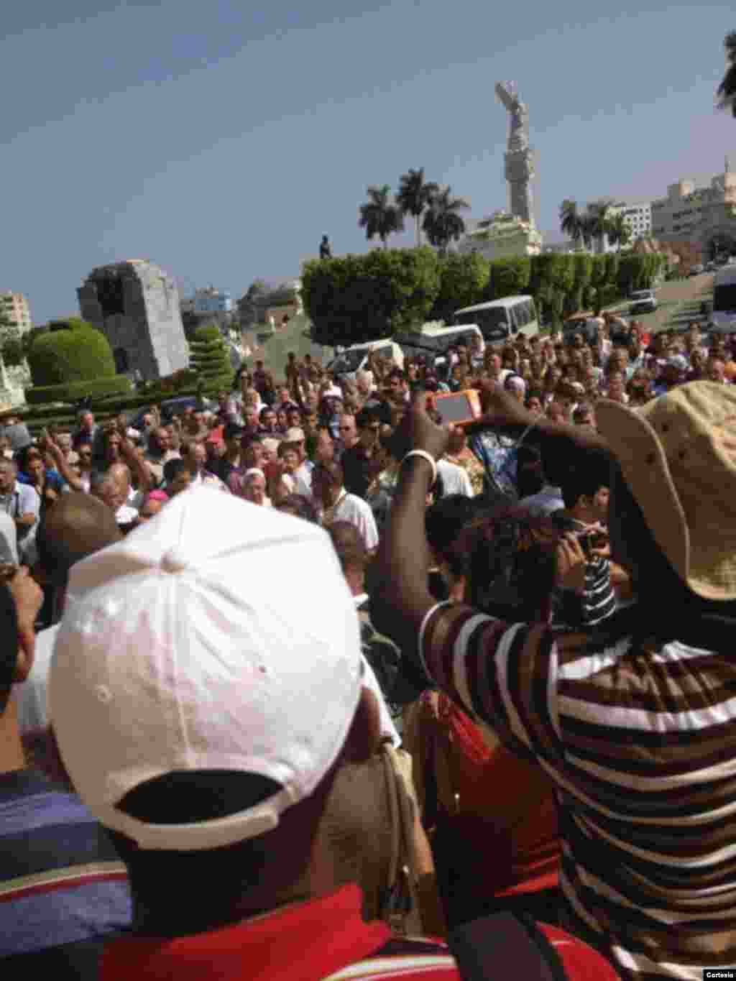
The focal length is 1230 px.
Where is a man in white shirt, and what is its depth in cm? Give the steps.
Pixel: (55, 562)
Opposite edges: (21, 735), (85, 494)
Size in pixels = √((85 - 21)² + (735 - 494)²) = 249 px
True size ≈ 51.5 cm
Distance from the camera = focal length × true size / size in pixels = 1230 × 51.5 / 249 = 254.4 cm
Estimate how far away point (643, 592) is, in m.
1.554
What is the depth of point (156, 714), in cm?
131.3
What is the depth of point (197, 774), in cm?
131.7
